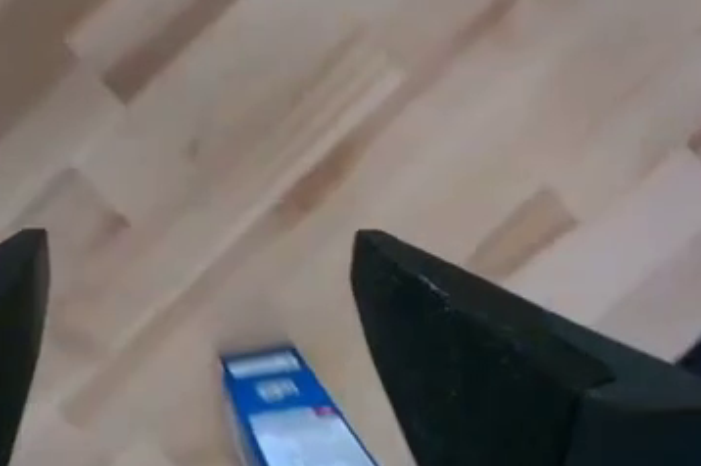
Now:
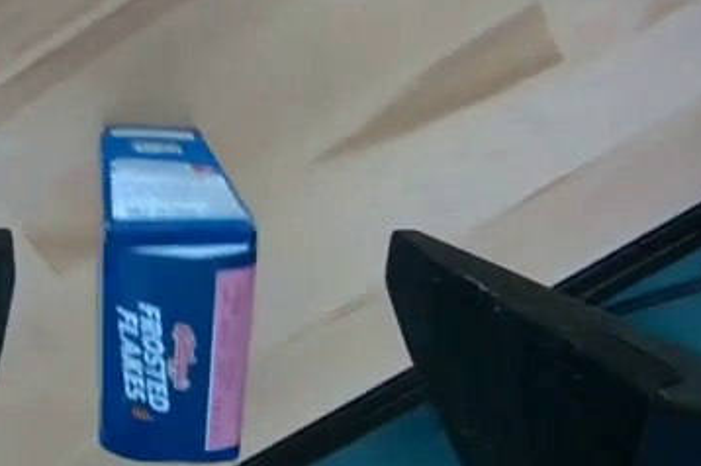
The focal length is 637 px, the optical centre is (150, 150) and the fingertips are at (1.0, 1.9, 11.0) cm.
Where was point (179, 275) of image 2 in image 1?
out of view
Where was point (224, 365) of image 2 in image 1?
out of view
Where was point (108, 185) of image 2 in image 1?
[254, 443]
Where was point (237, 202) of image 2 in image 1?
[366, 455]
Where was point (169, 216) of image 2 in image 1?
out of view
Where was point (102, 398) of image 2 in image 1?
out of view
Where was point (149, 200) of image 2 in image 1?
out of view
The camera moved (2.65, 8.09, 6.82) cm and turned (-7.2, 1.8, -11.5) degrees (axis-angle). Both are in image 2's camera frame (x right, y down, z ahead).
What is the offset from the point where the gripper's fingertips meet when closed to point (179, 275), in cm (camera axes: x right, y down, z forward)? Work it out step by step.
Same point in image 1: out of view, so can't triangulate
Depth by eye ≈ 16.2 cm
Right of the camera = (x − centre x) × depth / focal length = (179 − 150) × 16.2 / 637 = 0.7 cm
Down from the camera = (y − centre y) × depth / focal length = (275 − 150) × 16.2 / 637 = 3.2 cm
From the fingertips = (right, down, depth) − fingertips = (0.7, 3.2, 16.2) − (1.0, 1.9, 11.0) = (-0.3, 1.3, 5.2) cm
Between the fingers? no
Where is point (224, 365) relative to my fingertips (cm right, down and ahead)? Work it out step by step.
Same point in image 1: out of view, so can't triangulate
Depth by eye ≈ 17.0 cm
Right of the camera = (x − centre x) × depth / focal length = (224 − 150) × 17.0 / 637 = 2.0 cm
Down from the camera = (y − centre y) × depth / focal length = (365 − 150) × 17.0 / 637 = 5.7 cm
From the fingertips = (right, down, depth) − fingertips = (2.0, 5.7, 17.0) − (1.0, 1.9, 11.0) = (1.0, 3.8, 6.0) cm
Between the fingers? no
